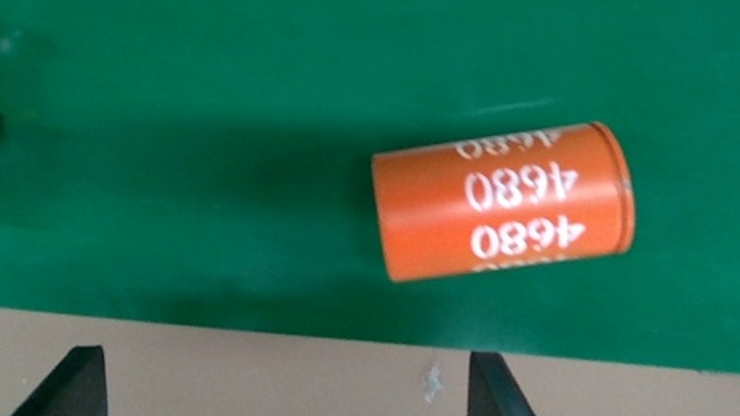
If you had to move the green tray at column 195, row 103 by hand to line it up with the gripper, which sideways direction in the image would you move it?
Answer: right
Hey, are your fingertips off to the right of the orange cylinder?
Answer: no
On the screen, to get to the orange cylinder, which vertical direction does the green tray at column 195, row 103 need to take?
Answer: down
